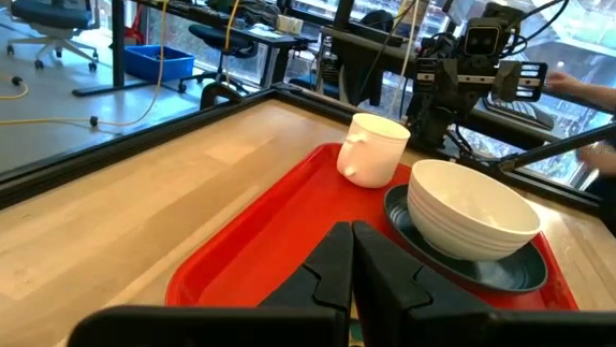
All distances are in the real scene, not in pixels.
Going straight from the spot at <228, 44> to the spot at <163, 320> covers 236 cm.
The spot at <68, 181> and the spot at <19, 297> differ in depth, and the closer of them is the spot at <19, 297>.
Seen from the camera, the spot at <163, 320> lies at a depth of 4 cm.
